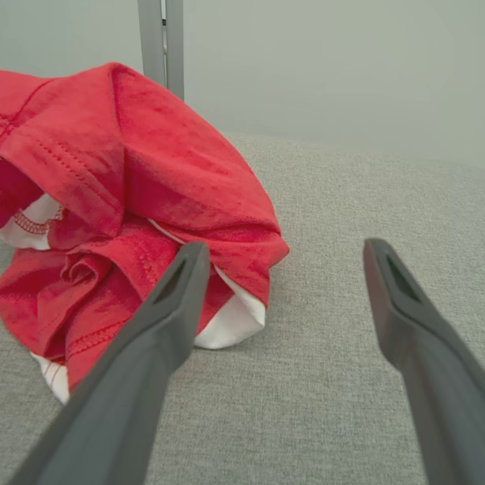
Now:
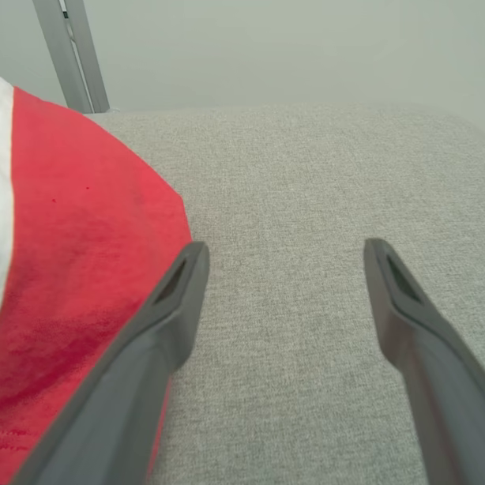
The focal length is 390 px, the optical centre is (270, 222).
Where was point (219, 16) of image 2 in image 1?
[304, 51]
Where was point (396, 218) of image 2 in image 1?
[461, 286]
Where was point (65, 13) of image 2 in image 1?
[164, 21]
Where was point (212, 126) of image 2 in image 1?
[289, 159]
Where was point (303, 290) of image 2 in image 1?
[366, 341]
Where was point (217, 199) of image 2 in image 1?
[290, 233]
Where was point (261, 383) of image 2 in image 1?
[317, 425]
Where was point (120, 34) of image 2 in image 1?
[209, 53]
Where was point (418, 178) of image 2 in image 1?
out of view
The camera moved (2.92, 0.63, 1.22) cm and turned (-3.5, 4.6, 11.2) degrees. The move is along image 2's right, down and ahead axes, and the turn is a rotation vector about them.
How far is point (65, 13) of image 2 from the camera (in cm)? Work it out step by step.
Match in image 1: (164, 21)
Lens distortion: too large to triangulate
Depth by eye ≈ 63.0 cm
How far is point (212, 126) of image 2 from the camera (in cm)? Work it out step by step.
Match in image 1: (289, 159)
Lens distortion: small
Without the rotation = (289, 159) rotated by (3.5, -4.6, -11.2) degrees = (243, 135)
Shift in x = 243 - 212 = 31 px
Pixels from centre = 243 - 270 = -27 px
Depth = (focal length * move right - pixels from centre * move ahead) / shift = (390 * 2.92 - (-27) * 1.22) / 31 = (1138.8 - (-32.94)) / 31 = 1171.74 / 31 = 37.8 cm
